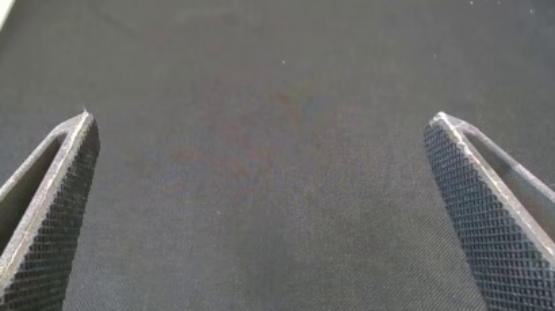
proximity winner point (240,175) vs point (65,14) = Point (240,175).
closer: point (175,2) or point (337,114) = Point (337,114).
depth reading for point (378,98) = 0.422 m.
point (38,29) minus point (71,100) depth = 0.060 m.
point (378,98) / point (38,29) distance = 0.369 m.
